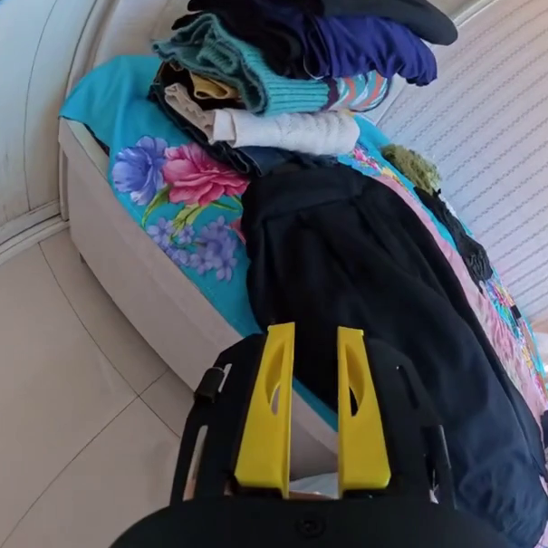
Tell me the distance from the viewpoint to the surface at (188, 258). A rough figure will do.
Roughly 18 inches from the viewpoint.

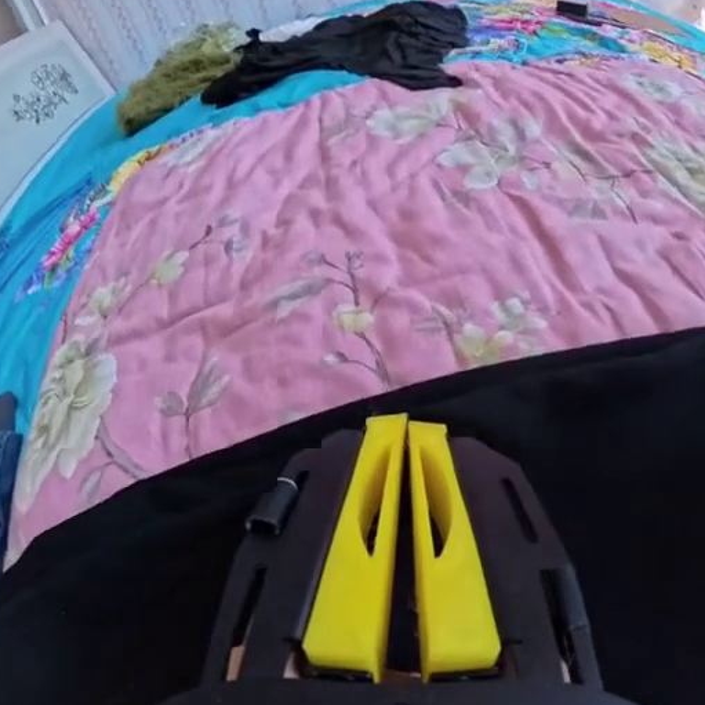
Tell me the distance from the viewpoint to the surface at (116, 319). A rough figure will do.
Roughly 19 inches from the viewpoint.

